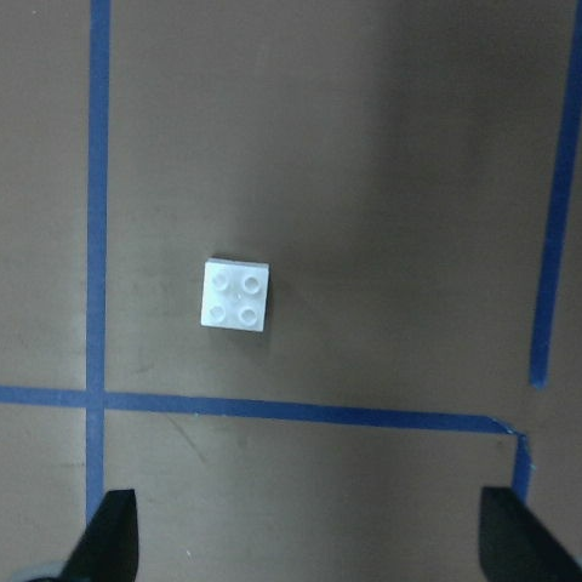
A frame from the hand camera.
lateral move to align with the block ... left 2.9 cm
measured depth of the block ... 28.8 cm
